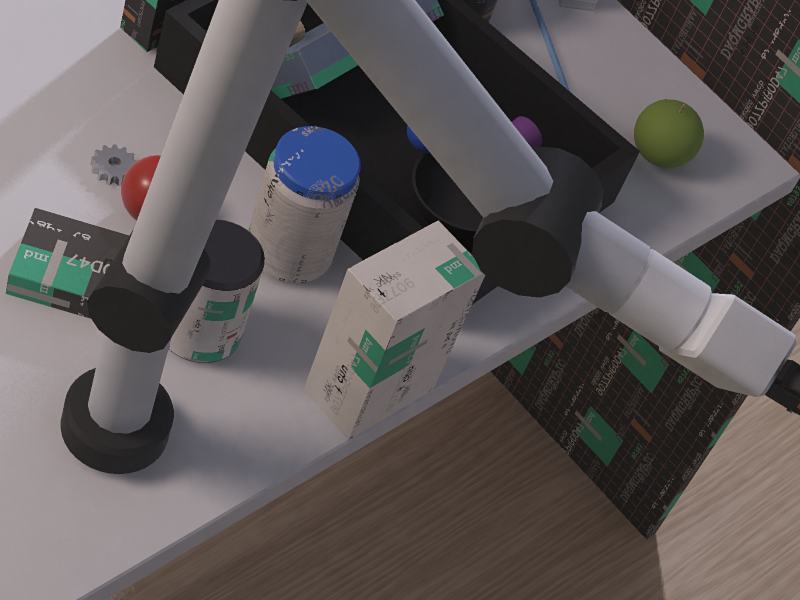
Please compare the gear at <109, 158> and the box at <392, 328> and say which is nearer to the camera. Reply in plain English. The box is nearer.
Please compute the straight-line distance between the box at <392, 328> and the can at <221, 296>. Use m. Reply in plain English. About 0.15 metres, straight-line.
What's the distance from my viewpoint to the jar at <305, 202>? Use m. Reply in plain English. About 1.67 metres from the camera.
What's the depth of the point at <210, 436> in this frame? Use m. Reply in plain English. It's 1.64 metres away.
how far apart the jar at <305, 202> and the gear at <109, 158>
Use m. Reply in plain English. approx 0.22 metres
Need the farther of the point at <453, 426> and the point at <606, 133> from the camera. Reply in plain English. My answer is the point at <453, 426>.
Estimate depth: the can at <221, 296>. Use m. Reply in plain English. Close to 1.61 metres.
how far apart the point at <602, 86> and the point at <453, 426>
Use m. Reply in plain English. approx 0.94 metres
